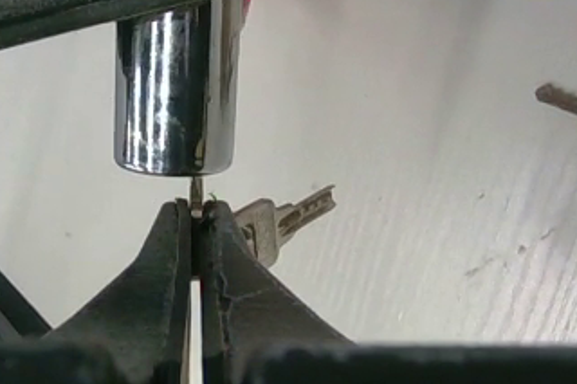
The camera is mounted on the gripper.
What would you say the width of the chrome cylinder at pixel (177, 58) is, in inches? 0.9
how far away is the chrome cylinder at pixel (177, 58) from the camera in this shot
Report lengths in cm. 13.0
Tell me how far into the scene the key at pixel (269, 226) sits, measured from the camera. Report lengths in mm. 163
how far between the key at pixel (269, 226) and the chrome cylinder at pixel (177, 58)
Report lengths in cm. 5.2
